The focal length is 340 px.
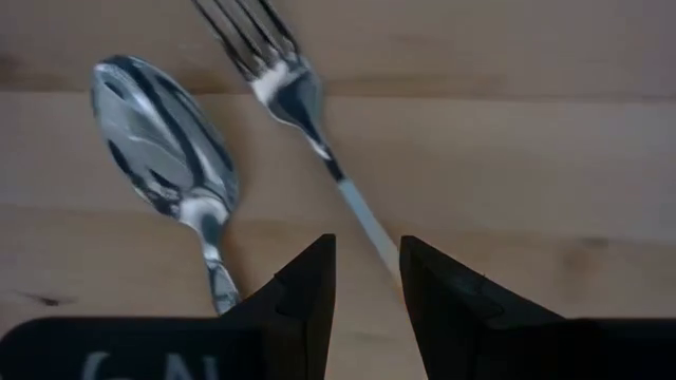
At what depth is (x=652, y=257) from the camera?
0.392ft

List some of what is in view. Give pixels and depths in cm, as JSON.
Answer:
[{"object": "fork", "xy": [296, 106], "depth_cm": 11.6}, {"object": "spoon", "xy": [169, 148], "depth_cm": 12.0}]

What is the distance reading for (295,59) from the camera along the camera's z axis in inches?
4.40

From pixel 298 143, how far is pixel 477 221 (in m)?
0.070

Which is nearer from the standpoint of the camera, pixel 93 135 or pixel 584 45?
pixel 584 45

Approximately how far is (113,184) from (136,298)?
51 millimetres

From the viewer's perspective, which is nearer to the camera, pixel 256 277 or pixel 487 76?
pixel 487 76

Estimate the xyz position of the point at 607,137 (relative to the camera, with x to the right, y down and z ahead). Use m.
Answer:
(0.086, -0.018, 0.109)

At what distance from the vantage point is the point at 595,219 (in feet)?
0.386

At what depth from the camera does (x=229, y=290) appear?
13.8cm

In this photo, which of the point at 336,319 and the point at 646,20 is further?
the point at 336,319

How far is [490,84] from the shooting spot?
0.108m

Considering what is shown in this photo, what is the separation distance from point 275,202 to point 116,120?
0.061 meters

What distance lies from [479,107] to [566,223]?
5.2 cm

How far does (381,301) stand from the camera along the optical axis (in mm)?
136

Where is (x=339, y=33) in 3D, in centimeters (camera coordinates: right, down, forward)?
(0.0, -5.1, 10.7)

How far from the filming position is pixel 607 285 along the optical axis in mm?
124

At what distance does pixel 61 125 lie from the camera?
0.128 meters
